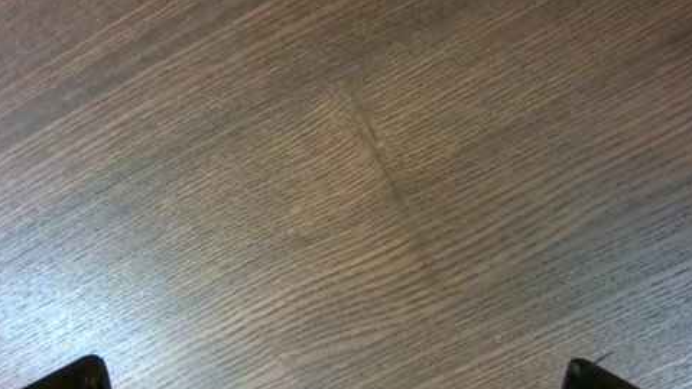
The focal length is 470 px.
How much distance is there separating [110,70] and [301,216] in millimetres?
106

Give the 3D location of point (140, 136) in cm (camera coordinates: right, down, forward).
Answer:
(-8.9, -2.5, 20.2)

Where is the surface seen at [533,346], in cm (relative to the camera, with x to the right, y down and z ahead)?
(7.7, 6.2, 19.2)

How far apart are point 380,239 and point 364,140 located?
0.04 metres

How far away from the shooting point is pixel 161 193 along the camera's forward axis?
201mm

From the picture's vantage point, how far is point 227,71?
201 mm

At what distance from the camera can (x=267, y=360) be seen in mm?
197

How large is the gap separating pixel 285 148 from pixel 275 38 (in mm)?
47

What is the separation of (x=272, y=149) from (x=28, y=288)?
0.414ft

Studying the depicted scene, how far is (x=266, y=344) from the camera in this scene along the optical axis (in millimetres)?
197

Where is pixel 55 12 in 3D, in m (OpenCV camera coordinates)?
(-0.129, -0.081, 0.205)

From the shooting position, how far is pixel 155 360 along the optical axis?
7.84 inches

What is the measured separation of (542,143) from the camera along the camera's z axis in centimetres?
19.3

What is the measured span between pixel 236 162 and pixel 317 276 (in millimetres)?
59

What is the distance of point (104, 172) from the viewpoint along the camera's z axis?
7.96 inches

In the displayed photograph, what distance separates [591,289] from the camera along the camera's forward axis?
0.19m

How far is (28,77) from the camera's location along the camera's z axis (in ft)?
0.67
